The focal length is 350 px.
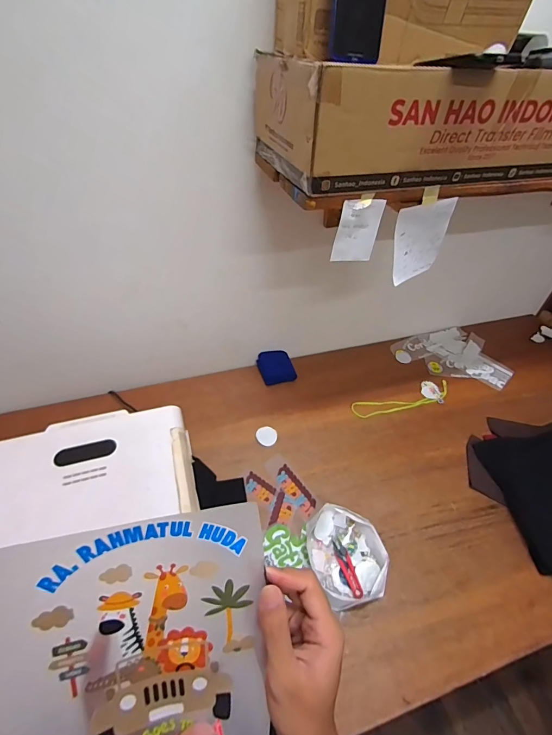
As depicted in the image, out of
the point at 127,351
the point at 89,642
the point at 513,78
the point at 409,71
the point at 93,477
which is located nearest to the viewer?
the point at 89,642

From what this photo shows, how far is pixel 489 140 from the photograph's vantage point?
1.875ft

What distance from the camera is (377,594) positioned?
0.734 meters

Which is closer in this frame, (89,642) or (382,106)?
(89,642)

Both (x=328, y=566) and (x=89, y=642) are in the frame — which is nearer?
(x=89, y=642)

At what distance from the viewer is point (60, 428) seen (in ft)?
2.637

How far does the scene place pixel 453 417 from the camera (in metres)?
1.095

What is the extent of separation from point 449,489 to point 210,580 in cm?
84.2

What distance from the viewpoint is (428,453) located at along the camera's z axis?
1.003 meters

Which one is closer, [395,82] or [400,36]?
[395,82]

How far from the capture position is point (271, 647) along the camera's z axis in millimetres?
255

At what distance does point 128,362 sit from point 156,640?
0.912 meters

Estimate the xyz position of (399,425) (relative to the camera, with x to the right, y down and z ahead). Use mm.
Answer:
(371, 174, 1069)

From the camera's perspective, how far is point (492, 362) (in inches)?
49.78

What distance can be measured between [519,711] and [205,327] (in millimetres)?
1666

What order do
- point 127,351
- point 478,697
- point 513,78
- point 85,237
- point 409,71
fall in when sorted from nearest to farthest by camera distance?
point 409,71, point 513,78, point 85,237, point 127,351, point 478,697

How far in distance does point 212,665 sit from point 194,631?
0.033 m

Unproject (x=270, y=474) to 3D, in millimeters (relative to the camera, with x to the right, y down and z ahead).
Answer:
(-14, 282, 937)

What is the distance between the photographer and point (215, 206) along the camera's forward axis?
89.7cm

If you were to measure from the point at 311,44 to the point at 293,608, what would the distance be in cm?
71.0

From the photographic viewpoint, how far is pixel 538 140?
59.8cm

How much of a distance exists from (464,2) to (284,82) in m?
0.285

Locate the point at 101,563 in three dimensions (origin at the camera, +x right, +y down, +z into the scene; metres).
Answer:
(-0.120, 0.135, 0.244)
